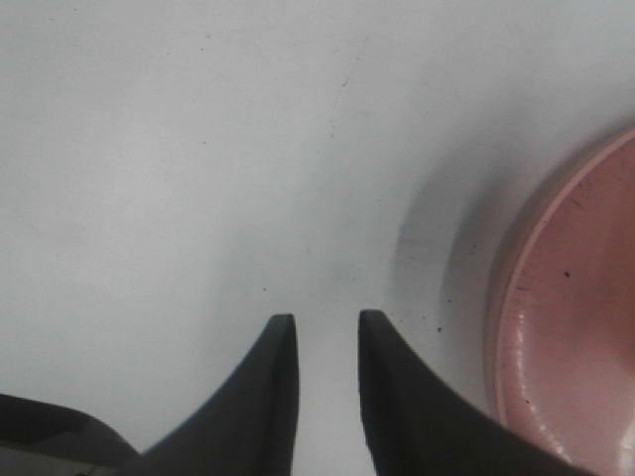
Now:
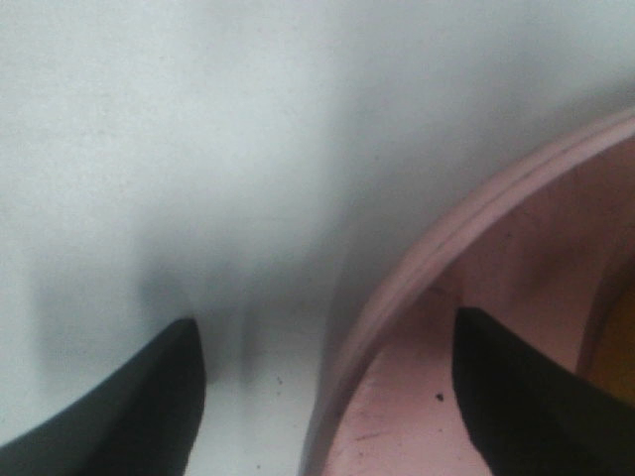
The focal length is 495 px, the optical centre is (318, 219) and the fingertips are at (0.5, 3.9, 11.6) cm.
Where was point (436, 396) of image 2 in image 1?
[564, 273]
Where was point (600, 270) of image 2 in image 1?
out of view
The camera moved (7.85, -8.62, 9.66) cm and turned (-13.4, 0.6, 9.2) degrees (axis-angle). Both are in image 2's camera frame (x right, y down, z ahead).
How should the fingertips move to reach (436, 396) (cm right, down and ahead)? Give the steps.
In image 1: (564, 273)
Lens distortion: small
Without the rotation = (564, 273) rotated by (13.4, -0.6, -9.2) degrees = (556, 117)
Shift in y = 117 - 396 = -279 px
Pixels from centre = 117 - 219 = -102 px
Depth = (focal length * move down - pixels from centre * move ahead) / shift = (495 * (-8.62) - (-102) * 9.66) / (-279) = (-4266.9 - (-985.32)) / (-279) = -3281.58 / (-279) = 11.8 cm
Right of the camera = (x - centre x) * depth / focal length = (436 - 318) * 11.8 / 495 = 2.8 cm
Down from the camera = (y - centre y) * depth / focal length = (396 - 219) * 11.8 / 495 = 4.2 cm
From the fingertips = (right, down, depth) - fingertips = (2.8, 4.2, 11.8) - (0.5, 3.9, 11.6) = (2.3, 0.3, 0.2) cm
Would the fingertips close on that exact spot? maybe
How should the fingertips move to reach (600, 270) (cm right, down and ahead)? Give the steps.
In image 1: out of view, so can't triangulate
Depth ~ 12.2 cm
Right of the camera = (x - centre x) * depth / focal length = (600 - 318) * 12.2 / 495 = 7.0 cm
Down from the camera = (y - centre y) * depth / focal length = (270 - 219) * 12.2 / 495 = 1.3 cm
From the fingertips = (right, down, depth) - fingertips = (7.0, 1.3, 12.2) - (0.5, 3.9, 11.6) = (6.5, -2.6, 0.6) cm
Would the fingertips close on that exact spot? no
